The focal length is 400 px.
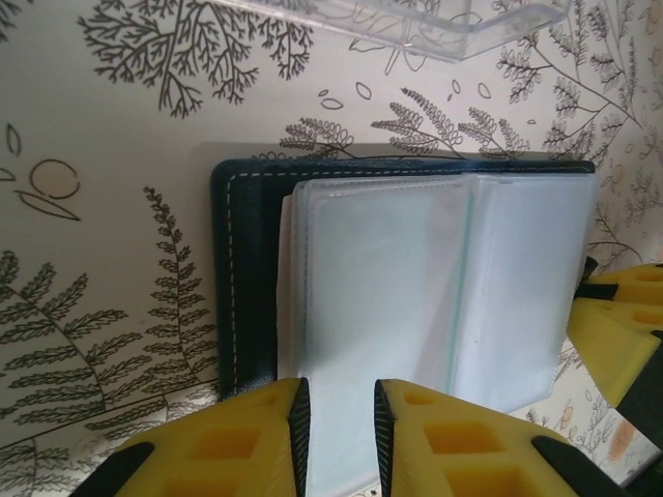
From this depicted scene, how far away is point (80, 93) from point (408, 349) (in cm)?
10.4

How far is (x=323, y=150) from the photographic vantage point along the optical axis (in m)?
0.102

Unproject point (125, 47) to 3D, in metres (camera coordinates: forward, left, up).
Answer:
(0.074, 0.039, 0.038)

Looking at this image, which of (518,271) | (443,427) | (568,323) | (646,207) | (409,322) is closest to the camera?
(443,427)

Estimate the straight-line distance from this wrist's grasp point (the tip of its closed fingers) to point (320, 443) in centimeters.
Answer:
2.9

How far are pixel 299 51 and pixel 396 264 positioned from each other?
59mm

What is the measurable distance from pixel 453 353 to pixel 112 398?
10.2 centimetres

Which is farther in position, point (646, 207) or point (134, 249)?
point (646, 207)

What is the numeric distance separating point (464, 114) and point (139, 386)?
0.118m

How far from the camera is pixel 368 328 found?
4.41 inches

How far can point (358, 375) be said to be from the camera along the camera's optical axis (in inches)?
4.51

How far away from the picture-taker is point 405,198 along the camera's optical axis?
0.356 feet

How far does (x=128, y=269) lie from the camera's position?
0.275ft

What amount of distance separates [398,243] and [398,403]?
0.046 metres

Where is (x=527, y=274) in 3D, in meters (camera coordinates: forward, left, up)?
(0.148, -0.071, -0.009)

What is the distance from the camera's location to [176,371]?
9.5 cm

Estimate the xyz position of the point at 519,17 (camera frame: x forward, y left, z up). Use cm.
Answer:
(12.9, -6.0, 7.5)

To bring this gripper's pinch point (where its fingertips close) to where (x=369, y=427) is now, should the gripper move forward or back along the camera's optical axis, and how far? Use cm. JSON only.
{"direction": "forward", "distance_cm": 2.9}

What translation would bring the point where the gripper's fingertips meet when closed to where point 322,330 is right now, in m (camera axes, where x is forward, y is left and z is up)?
(0.010, 0.005, 0.013)

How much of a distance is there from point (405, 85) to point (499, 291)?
0.255ft

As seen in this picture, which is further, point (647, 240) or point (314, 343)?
point (647, 240)

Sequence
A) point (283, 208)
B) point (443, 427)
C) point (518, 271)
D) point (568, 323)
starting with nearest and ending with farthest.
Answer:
point (443, 427) < point (283, 208) < point (518, 271) < point (568, 323)

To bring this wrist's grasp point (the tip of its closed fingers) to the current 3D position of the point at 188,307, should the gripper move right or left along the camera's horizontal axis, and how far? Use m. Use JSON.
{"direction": "left", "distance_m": 0.036}

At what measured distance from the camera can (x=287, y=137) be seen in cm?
9.6

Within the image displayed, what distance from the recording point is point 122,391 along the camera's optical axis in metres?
0.089

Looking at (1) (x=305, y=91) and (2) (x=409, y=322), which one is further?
(2) (x=409, y=322)

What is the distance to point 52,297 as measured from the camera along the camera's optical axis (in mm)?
77
